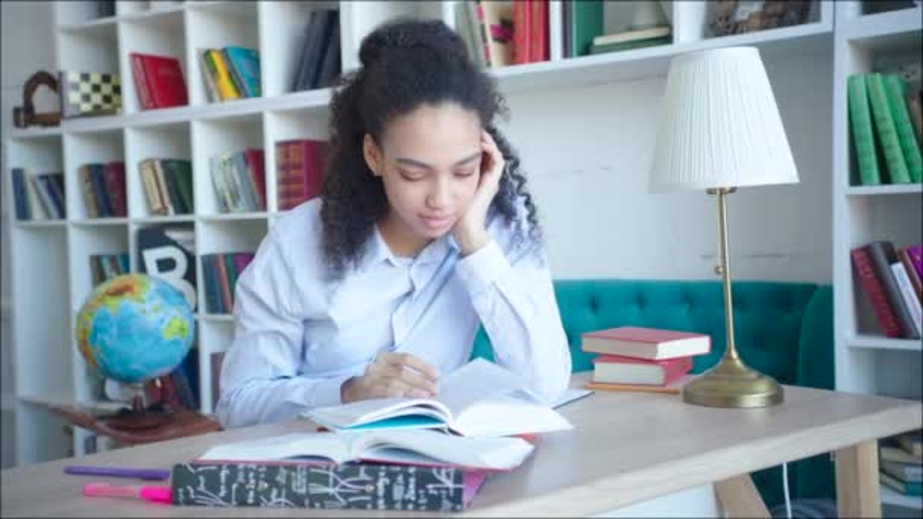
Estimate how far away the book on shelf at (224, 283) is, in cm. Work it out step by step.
Endpoints: (228, 252), (228, 313)
Physical size ~ 23.4 cm
Apparent size = 313 - 252 = 61 px
Focal length ~ 980 px
Depth = focal length * physical size / apparent size = 980 * 23.4 / 61 = 375.9 cm
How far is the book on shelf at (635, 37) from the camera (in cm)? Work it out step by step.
Endpoints: (592, 42), (670, 29)
Physical size ~ 22.2 cm
Apparent size = sqrt((670 - 592)**2 + (42 - 29)**2) = 79 px
Depth = focal length * physical size / apparent size = 980 * 22.2 / 79 = 275.4 cm
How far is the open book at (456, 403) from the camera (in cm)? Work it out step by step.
Endpoints: (304, 415), (561, 415)
Physical size ~ 33.4 cm
Apparent size = 561 - 304 = 257 px
Depth = focal length * physical size / apparent size = 980 * 33.4 / 257 = 127.4 cm
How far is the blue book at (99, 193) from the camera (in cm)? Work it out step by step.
Endpoints: (93, 163), (102, 217)
Physical size ~ 23.5 cm
Apparent size = sqrt((102 - 93)**2 + (217 - 163)**2) = 55 px
Depth = focal length * physical size / apparent size = 980 * 23.5 / 55 = 418.7 cm
